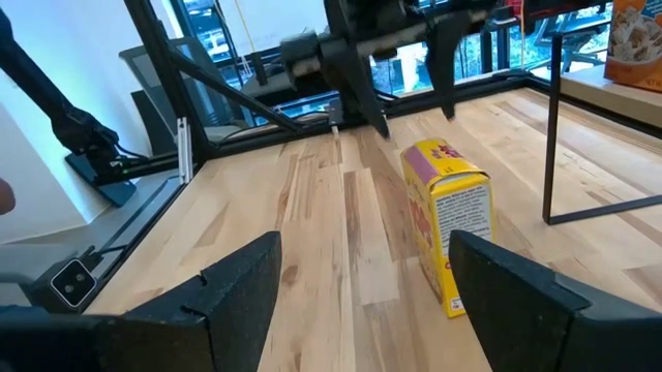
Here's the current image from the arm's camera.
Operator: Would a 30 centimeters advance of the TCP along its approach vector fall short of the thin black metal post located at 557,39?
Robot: No
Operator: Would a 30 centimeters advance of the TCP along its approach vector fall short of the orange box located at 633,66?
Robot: No
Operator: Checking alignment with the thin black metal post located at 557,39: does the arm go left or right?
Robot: Right
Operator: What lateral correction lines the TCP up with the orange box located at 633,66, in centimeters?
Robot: 17.6 centimeters right
